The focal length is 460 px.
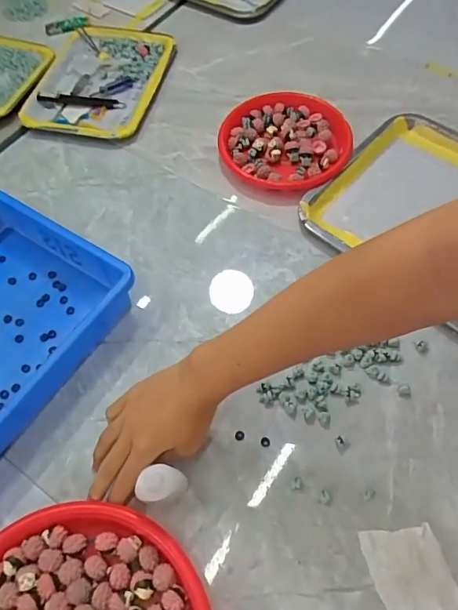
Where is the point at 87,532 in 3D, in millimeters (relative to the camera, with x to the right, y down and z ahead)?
(-130, 210, 421)

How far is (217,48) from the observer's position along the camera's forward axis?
2.474 feet

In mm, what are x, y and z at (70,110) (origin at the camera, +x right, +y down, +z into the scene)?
(-242, -295, 695)

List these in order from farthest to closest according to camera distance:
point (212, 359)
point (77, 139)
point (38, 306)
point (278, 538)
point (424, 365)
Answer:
1. point (77, 139)
2. point (38, 306)
3. point (424, 365)
4. point (278, 538)
5. point (212, 359)

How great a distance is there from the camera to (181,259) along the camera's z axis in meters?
0.568

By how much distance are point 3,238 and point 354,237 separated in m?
0.449

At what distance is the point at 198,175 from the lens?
634mm

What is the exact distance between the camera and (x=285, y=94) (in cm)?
66.3

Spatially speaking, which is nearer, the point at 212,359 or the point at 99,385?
the point at 212,359

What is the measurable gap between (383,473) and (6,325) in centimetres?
44.0

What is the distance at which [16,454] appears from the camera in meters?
0.464

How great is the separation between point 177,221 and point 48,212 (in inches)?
6.91

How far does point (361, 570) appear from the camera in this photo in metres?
0.407

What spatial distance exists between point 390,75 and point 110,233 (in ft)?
1.726

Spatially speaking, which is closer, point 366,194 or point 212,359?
point 212,359

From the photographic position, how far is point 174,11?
2.604 ft

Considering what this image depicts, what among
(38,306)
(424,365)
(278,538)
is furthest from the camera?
(38,306)

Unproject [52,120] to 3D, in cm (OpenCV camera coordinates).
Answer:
(-26.6, -27.7, 68.6)

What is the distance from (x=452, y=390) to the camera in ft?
1.564

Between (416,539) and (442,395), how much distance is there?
14.3cm

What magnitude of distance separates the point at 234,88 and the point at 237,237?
0.945ft

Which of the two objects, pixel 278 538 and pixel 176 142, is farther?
pixel 176 142

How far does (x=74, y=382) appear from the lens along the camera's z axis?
1.625 feet
